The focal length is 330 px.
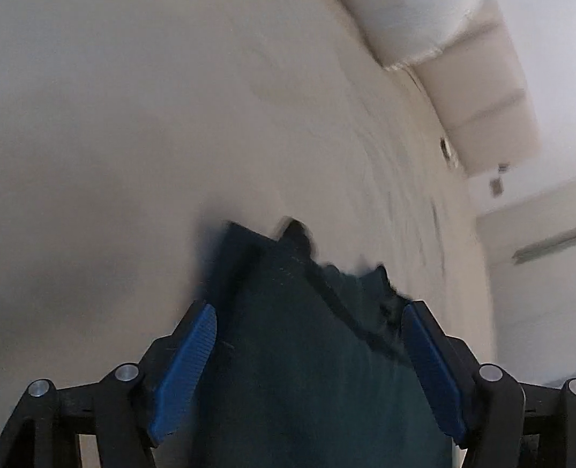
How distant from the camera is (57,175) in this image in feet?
0.420

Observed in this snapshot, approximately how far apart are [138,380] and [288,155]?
25.4 centimetres

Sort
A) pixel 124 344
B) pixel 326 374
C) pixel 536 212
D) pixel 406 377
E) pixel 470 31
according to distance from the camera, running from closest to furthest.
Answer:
pixel 124 344 → pixel 326 374 → pixel 406 377 → pixel 470 31 → pixel 536 212

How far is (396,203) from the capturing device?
518mm

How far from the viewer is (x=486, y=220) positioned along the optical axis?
8.373 feet

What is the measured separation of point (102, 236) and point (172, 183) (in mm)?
58

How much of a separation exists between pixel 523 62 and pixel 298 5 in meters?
1.834

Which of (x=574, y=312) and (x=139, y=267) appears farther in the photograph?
(x=574, y=312)

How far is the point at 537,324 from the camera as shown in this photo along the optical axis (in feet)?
6.015

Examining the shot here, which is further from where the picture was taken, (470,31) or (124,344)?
(470,31)

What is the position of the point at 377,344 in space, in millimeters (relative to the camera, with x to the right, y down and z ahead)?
(89, 113, 314)

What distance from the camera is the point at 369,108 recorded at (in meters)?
0.578

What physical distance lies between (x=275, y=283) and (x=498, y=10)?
1929 mm

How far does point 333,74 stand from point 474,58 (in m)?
1.576

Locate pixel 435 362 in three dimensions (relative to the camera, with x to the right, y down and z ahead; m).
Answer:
(0.041, 0.036, 0.081)

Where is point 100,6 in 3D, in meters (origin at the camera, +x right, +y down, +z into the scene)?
(-0.135, -0.155, 0.162)

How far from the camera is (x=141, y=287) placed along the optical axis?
5.98 inches

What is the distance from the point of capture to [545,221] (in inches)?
84.42

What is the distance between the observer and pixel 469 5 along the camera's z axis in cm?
73.6

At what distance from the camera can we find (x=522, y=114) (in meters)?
1.692

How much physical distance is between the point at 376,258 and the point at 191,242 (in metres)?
0.258

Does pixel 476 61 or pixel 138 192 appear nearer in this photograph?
pixel 138 192

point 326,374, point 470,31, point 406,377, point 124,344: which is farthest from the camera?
point 470,31
